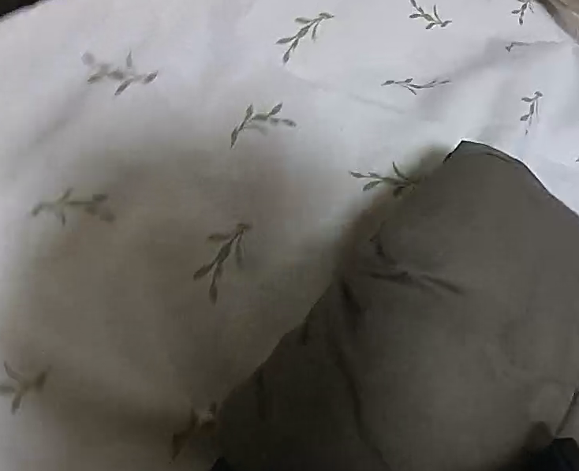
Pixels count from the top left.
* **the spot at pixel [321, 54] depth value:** 6.3 inches.
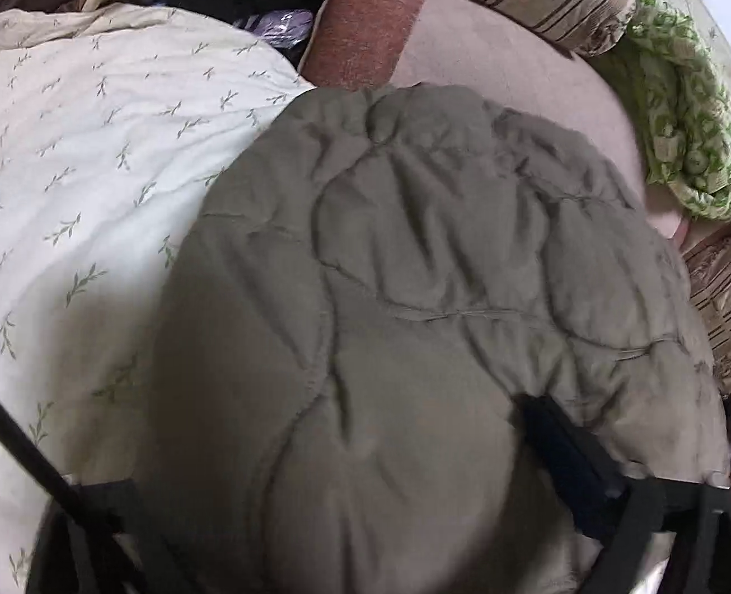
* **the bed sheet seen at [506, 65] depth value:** 12.6 inches.
